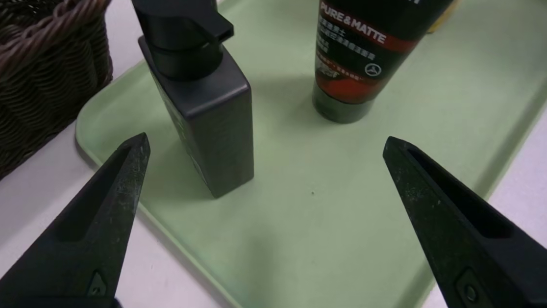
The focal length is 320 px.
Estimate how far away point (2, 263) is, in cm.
21.7
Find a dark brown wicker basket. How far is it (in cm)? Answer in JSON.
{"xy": [20, 62], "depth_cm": 16.5}
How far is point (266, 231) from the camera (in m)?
0.210
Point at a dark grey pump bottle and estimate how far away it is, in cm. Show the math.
Location: (201, 82)
Endpoints: (161, 95), (235, 63)
Size in the image = √((235 − 161)² + (95 − 63)²) = 81 px
Physical size ≈ 3.5 cm
Distance from the camera = focal length × physical size / size in the image = 320 × 3.5 / 81 = 13.8 cm
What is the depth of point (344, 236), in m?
0.205
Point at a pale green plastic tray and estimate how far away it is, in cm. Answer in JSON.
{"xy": [299, 245], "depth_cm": 20.5}
